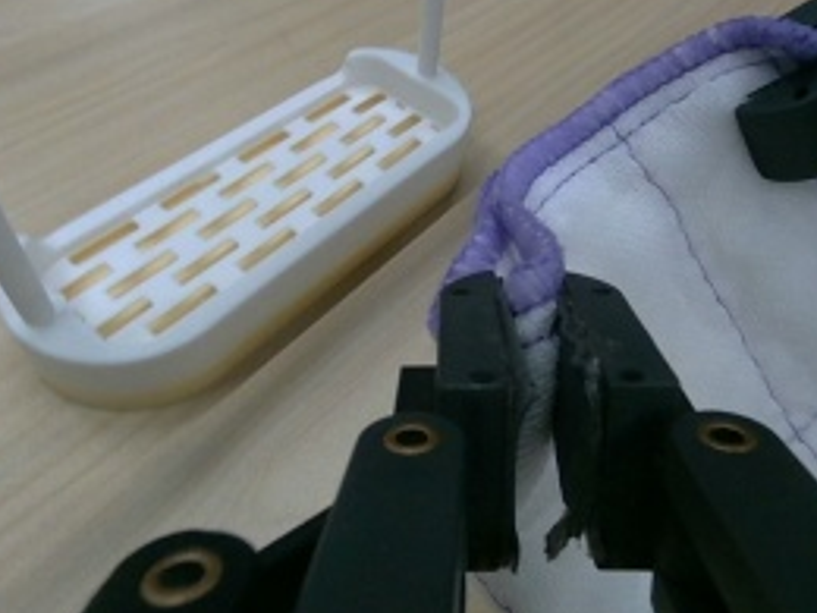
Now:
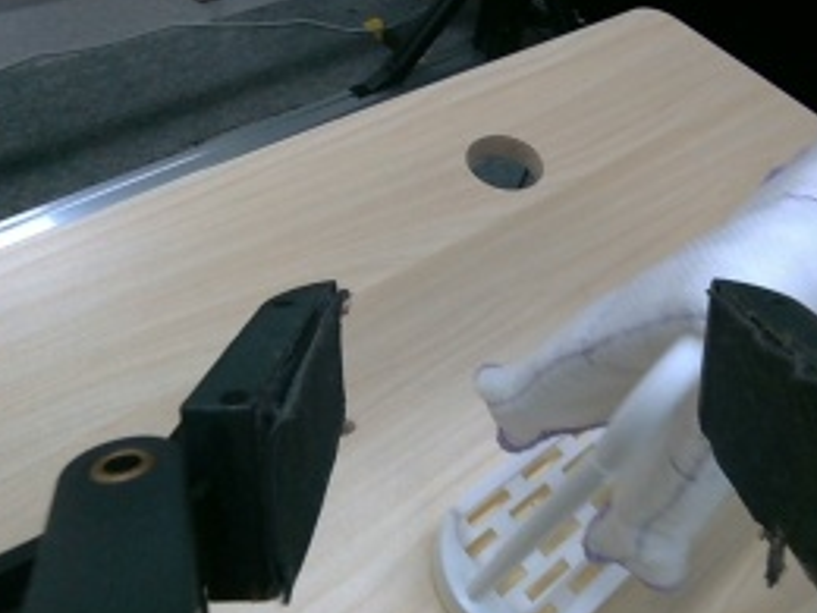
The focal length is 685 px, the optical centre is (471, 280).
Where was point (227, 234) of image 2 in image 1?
out of view
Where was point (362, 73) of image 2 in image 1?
hidden
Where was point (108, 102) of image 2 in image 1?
out of view
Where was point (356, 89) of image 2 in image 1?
hidden
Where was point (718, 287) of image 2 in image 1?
on the gripper
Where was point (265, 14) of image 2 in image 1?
out of view
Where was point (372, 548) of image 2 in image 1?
out of view
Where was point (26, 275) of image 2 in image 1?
out of view
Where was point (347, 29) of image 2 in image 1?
out of view
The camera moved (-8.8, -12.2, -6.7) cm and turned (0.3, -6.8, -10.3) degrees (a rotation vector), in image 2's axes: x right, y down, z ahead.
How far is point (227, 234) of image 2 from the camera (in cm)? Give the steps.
In image 1: out of view, so can't triangulate
Depth by eye ≈ 36.2 cm
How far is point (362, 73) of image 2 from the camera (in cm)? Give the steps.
In image 1: hidden, so can't triangulate
Depth by eye ≈ 147.7 cm
